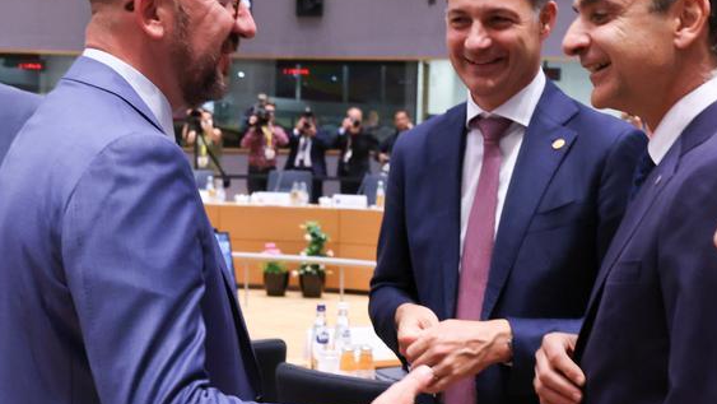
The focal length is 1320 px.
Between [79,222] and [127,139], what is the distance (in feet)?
0.42

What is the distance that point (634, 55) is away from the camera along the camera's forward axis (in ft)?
6.92

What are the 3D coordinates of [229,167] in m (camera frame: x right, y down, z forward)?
(-1.62, -0.43, 16.59)

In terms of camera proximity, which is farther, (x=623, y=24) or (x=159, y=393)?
(x=623, y=24)

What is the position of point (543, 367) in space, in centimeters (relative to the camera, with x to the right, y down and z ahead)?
(28, 26, 205)

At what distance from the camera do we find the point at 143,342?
5.17ft

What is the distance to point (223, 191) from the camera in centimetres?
1271

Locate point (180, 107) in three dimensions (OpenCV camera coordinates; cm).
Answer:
(-26, -14, 194)

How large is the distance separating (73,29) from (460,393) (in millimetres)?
14743

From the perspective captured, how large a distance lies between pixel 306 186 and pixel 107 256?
37.6ft

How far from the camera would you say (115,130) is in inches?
66.7

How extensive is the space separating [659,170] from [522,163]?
0.52 m

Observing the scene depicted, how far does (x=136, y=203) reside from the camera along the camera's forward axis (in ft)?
5.35

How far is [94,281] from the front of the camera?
5.24 feet

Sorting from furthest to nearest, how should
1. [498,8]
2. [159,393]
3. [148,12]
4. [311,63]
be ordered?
[311,63] → [498,8] → [148,12] → [159,393]

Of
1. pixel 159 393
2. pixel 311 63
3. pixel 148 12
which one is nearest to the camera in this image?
pixel 159 393

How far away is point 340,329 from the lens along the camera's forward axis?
560 centimetres

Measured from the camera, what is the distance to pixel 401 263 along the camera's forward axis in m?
2.75

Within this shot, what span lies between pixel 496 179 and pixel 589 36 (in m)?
0.44

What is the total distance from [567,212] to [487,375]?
336 millimetres

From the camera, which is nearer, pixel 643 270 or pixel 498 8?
pixel 643 270

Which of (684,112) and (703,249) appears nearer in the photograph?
(703,249)

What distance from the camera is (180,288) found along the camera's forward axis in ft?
5.33
